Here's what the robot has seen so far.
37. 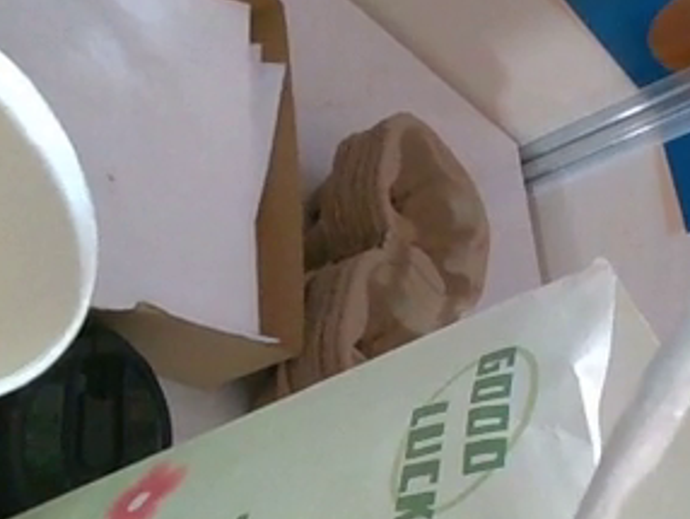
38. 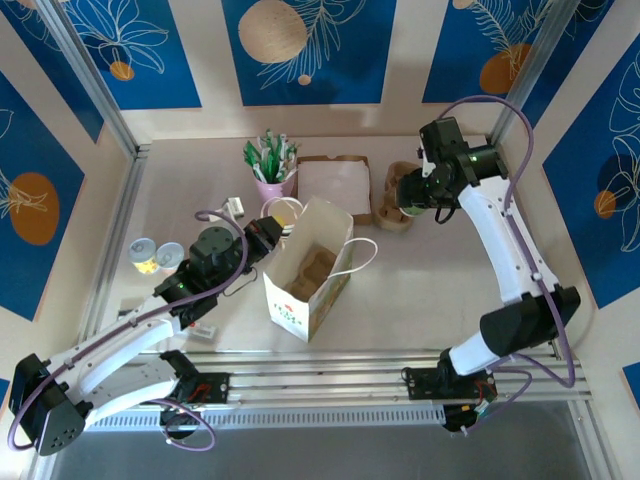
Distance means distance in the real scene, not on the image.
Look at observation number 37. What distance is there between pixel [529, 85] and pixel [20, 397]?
0.624 m
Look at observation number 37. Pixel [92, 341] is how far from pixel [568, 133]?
0.654 m
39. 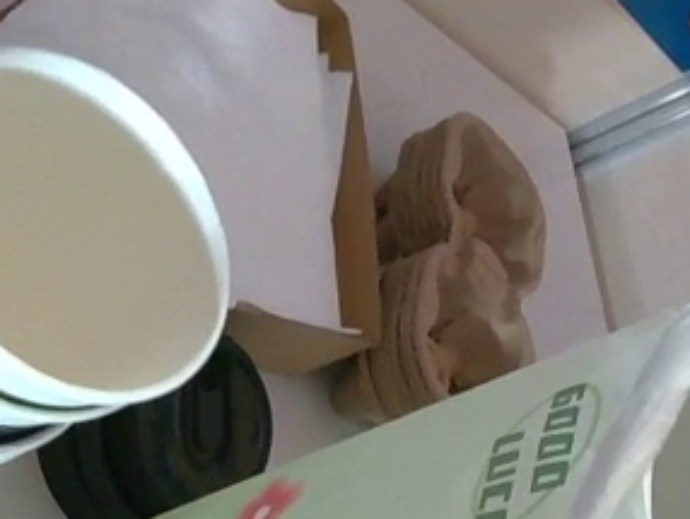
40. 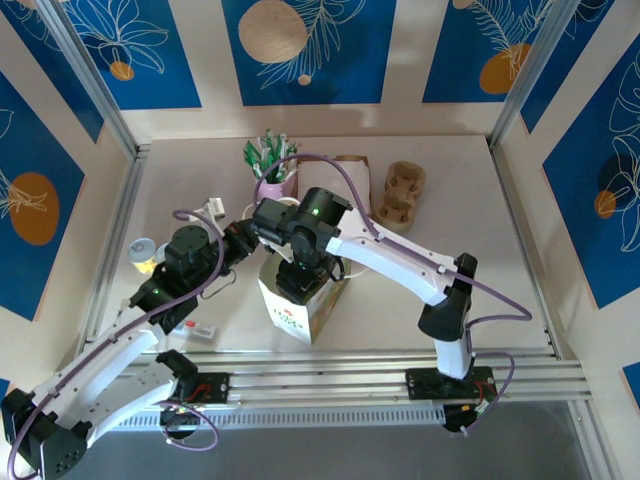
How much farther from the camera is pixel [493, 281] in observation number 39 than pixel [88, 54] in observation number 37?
0.102 m
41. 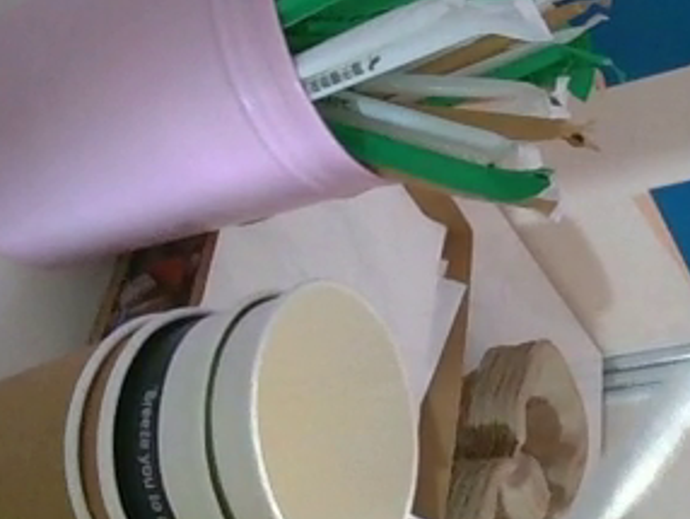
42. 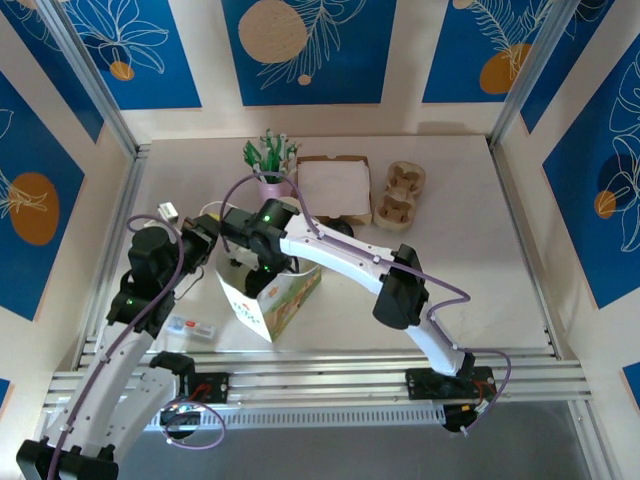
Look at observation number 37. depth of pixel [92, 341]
0.352 m
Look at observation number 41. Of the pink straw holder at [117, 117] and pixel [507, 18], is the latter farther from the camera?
no
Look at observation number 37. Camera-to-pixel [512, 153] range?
0.894 m
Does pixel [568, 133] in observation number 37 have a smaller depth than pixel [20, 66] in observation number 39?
no
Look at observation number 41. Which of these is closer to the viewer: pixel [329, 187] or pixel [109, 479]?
pixel [109, 479]
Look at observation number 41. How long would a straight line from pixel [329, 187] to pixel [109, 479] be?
0.118 m
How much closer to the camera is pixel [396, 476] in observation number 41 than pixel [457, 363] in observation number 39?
0.234 m
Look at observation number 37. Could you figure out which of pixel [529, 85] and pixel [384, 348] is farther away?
pixel [529, 85]
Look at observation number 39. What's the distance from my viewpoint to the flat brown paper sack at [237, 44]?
0.507 m
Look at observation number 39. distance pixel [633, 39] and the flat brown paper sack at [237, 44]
0.459 m
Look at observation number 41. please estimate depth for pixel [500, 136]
0.318 m
